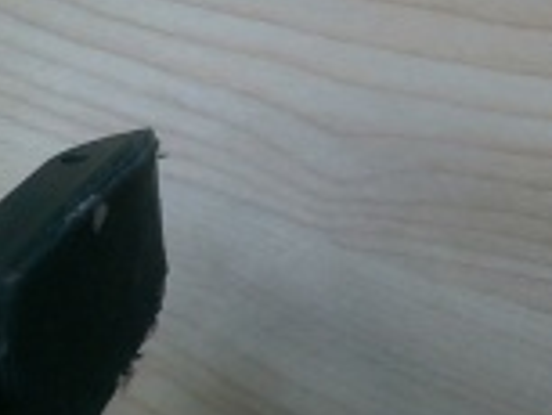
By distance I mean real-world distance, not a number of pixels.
Straight-line distance, point column 308, row 41 to point column 279, row 196: 0.032 m.
The 3D distance between point column 420, row 229 and point column 236, row 196 comes to 0.030 m.
The distance from the camera to point column 236, row 196 comes out to 0.129 m.
